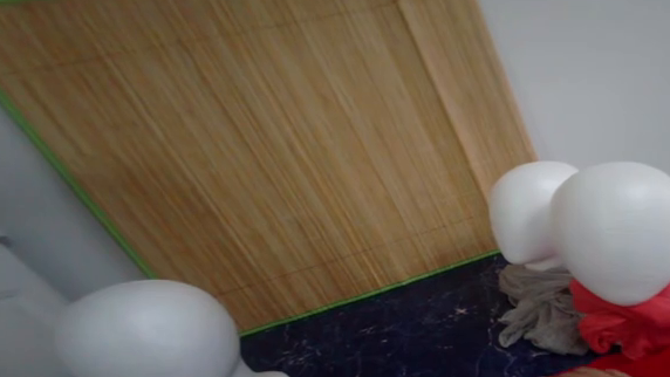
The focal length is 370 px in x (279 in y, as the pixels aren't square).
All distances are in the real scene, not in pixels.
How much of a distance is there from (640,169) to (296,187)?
2.070 feet

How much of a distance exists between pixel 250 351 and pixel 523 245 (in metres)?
0.61

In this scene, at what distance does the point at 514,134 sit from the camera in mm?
788

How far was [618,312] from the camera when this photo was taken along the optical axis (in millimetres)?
312

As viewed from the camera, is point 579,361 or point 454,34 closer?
point 579,361

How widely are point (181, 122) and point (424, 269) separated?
1.905ft

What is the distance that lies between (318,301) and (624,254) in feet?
2.25

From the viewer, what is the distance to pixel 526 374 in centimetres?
36.5

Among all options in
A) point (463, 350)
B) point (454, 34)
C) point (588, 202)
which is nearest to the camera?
point (588, 202)

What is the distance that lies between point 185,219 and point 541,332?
2.318ft

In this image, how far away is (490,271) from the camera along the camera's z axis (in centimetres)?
73.0

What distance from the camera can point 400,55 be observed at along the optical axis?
0.80 metres

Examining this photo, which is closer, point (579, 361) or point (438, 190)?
point (579, 361)

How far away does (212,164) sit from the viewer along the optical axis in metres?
0.84

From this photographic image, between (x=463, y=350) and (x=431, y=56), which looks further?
(x=431, y=56)

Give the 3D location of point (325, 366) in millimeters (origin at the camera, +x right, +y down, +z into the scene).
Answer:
(-26, 382, 591)

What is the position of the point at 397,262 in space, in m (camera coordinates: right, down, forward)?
(0.130, 0.216, 0.823)

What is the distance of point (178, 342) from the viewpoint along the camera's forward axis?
463mm

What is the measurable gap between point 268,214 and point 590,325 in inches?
25.90

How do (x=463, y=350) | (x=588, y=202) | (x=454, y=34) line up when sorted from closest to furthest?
(x=588, y=202)
(x=463, y=350)
(x=454, y=34)

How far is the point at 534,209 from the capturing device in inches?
20.18

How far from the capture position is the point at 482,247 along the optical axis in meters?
0.82

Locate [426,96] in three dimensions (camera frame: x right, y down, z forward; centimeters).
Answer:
(18.5, -24.9, 79.3)
